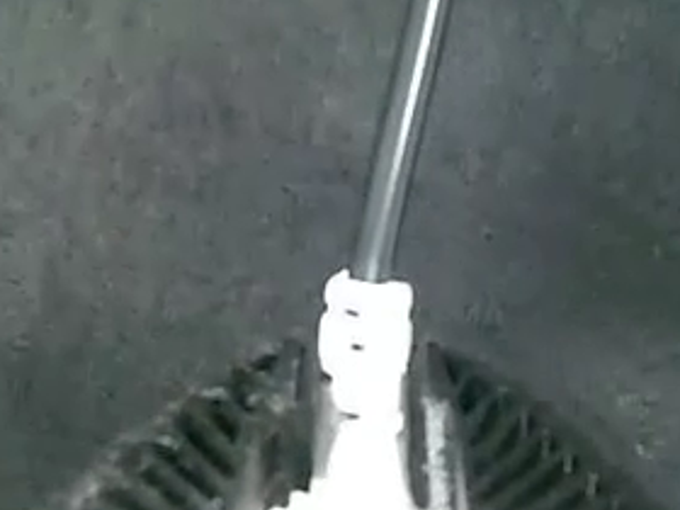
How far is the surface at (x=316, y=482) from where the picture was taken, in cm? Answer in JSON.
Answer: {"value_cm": 12.7}
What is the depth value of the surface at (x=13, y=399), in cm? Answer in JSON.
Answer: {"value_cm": 19.4}
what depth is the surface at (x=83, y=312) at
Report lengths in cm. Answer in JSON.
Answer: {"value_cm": 18.6}
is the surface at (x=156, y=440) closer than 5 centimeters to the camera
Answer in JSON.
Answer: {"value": false}
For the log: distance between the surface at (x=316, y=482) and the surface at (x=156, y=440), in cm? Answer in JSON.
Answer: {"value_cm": 2.4}
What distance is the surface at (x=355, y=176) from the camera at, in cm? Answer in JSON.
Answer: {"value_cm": 17.0}
